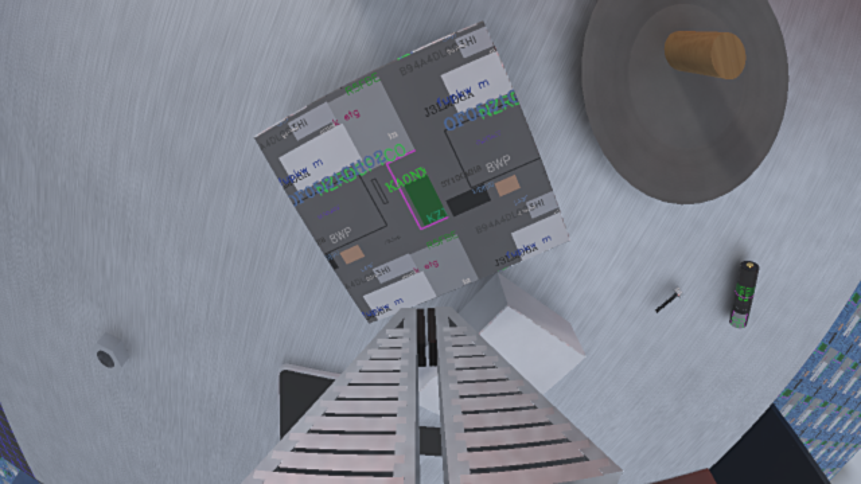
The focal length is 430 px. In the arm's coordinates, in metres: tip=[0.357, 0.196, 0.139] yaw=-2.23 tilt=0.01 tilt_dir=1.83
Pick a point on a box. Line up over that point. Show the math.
Box: at (419, 175)
Spot straight below the gripper: (422, 173)
Gap right in the picture: about -0.002 m
Gap up in the picture: about -0.001 m
Picture right, in the arm's axes = (cos(yaw), sin(yaw)) = (cos(-2.23), sin(-2.23)) = (-0.612, -0.790)
Picture up, in the arm's axes = (-sin(yaw), cos(yaw)) = (0.790, -0.612)
Move = gap right * picture right + gap up * picture up = -0.002 * (-0.612, -0.790) + (-0.001) * (0.790, -0.612) = (0.000, 0.002) m
Target = tip + move = (0.357, 0.196) + (0.000, 0.002) = (0.357, 0.198) m
Length of the move = sqrt(0.000^2 + 0.002^2) = 0.002 m
Already lined up (within 0.02 m)? 0.002 < 0.02, so yes
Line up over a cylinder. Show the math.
Cylinder: at (705, 53)
Spot straight below the gripper: (422, 173)
Gap right in the picture: about 0.182 m
Gap up in the picture: about 0.079 m
Picture right, in the arm's axes = (cos(yaw), sin(yaw)) = (cos(-2.23), sin(-2.23)) = (-0.612, -0.790)
Picture up, in the arm's axes = (-sin(yaw), cos(yaw)) = (0.790, -0.612)
Move = gap right * picture right + gap up * picture up = 0.182 * (-0.612, -0.790) + 0.079 * (0.790, -0.612) = (-0.049, -0.192) m
Target = tip + move = (0.357, 0.196) + (-0.049, -0.192) = (0.308, 0.004) m
Length of the move = sqrt((-0.049)^2 + (-0.192)^2) = 0.198 m
Already lined up (within 0.02 m)? 0.198 >= 0.02, so no
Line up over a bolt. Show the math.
Bolt: at (667, 301)
Spot straight below the gripper: (422, 173)
Gap right in the picture: about 0.224 m
Gap up in the picture: about -0.140 m
Picture right, in the arm's axes = (cos(yaw), sin(yaw)) = (cos(-2.23), sin(-2.23)) = (-0.612, -0.790)
Picture up, in the arm's axes = (-sin(yaw), cos(yaw)) = (0.790, -0.612)
Move = gap right * picture right + gap up * picture up = 0.224 * (-0.612, -0.790) + (-0.140) * (0.790, -0.612) = (-0.248, -0.091) m
Target = tip + move = (0.357, 0.196) + (-0.248, -0.091) = (0.109, 0.105) m
Length of the move = sqrt((-0.248)^2 + (-0.091)^2) = 0.264 m
Already lined up (within 0.02 m)? 0.264 >= 0.02, so no
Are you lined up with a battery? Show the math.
Battery: at (744, 293)
Spot straight below the gripper: (422, 173)
Gap right in the picture: about 0.313 m
Gap up in the picture: about -0.133 m
Picture right, in the arm's axes = (cos(yaw), sin(yaw)) = (cos(-2.23), sin(-2.23)) = (-0.612, -0.790)
Picture up, in the arm's axes = (-sin(yaw), cos(yaw)) = (0.790, -0.612)
Move = gap right * picture right + gap up * picture up = 0.313 * (-0.612, -0.790) + (-0.133) * (0.790, -0.612) = (-0.297, -0.166) m
Target = tip + move = (0.357, 0.196) + (-0.297, -0.166) = (0.060, 0.030) m
Length of the move = sqrt((-0.297)^2 + (-0.166)^2) = 0.340 m
Lined up (within 0.02 m)? 0.340 >= 0.02, so no
